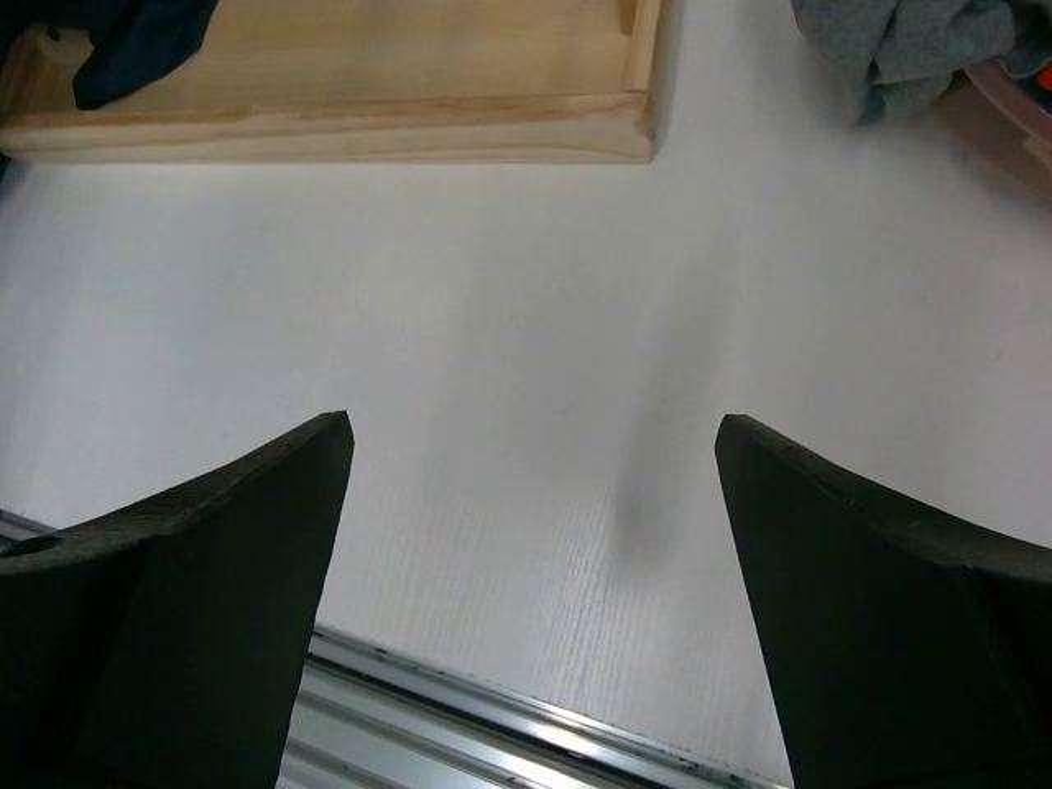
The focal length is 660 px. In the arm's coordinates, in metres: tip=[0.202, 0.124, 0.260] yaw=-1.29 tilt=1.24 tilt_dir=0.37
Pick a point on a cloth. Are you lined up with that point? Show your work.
Cloth: pixel (896, 53)
Where the gripper would land, going straight down: (625, 572)
Error right in the picture ≈ 0.140 m
Error up in the picture ≈ 0.202 m
Picture right, in the arm's axes = (cos(yaw), sin(yaw)) = (cos(-1.29), sin(-1.29)) = (0.277, -0.961)
Picture up, in the arm's axes = (-sin(yaw), cos(yaw)) = (0.961, 0.277)
Move = error right × picture right + error up × picture up = 0.140 × (0.277, -0.961) + 0.202 × (0.961, 0.277) = (0.233, -0.079) m
Goal = tip + move = (0.202, 0.124) + (0.233, -0.079) = (0.435, 0.045) m
Length of the move = √(0.233² + (-0.079)²) = 0.246 m
Lined up (within 0.02 m)? 0.246 ≥ 0.02, so no
